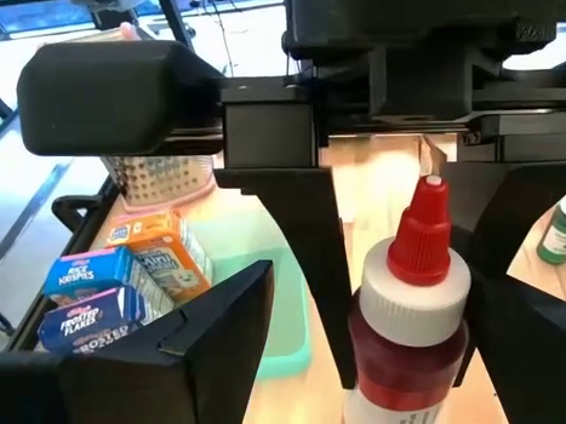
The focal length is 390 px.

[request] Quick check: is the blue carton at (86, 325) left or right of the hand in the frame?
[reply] left
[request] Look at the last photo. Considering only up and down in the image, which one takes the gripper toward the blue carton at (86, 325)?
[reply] down
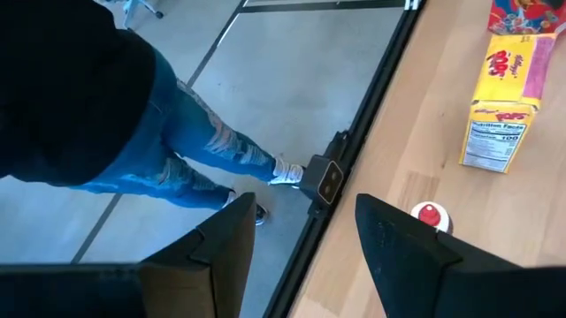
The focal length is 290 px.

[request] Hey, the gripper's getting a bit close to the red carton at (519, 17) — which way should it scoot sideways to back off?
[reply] left
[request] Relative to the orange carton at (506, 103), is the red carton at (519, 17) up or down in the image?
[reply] up
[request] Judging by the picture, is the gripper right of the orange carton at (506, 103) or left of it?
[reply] left
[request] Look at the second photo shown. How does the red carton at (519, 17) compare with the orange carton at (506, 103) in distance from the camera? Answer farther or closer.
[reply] farther
